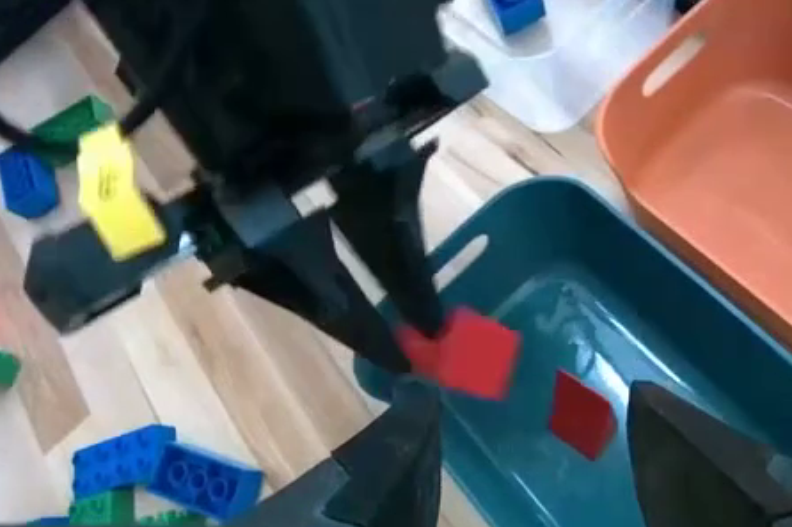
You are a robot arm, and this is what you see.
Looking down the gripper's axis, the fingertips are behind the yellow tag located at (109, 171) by 6.4 centimeters.
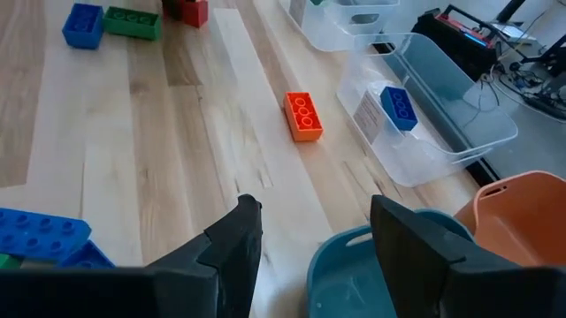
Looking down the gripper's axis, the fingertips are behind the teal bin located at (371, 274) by 12.1 centimeters.
